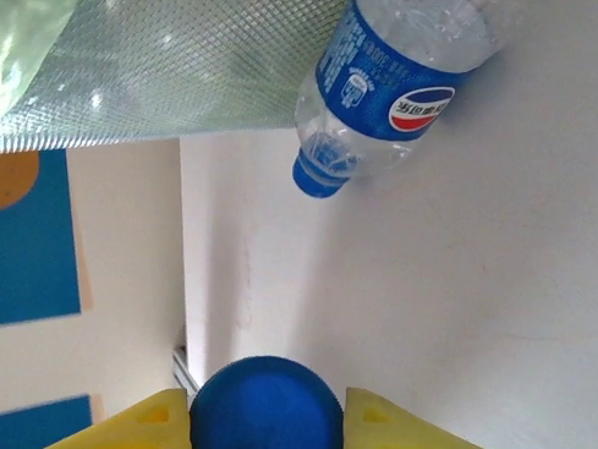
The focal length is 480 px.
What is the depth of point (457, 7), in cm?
14.9
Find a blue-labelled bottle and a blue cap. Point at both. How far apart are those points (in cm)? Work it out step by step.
Blue-labelled bottle: pixel (424, 21), depth ~ 15.6 cm
Blue cap: pixel (264, 416), depth ~ 8.1 cm
Offset in the image plane ~ 11.5 cm
Depth offset = 15.6 - 8.1 = 7.5 cm
Straight-line distance = sqrt(offset in the image plane**2 + depth offset**2) = sqrt(11.5**2 + 7.5**2) = 13.7 cm
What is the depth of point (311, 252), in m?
0.33
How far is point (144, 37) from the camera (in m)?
0.19
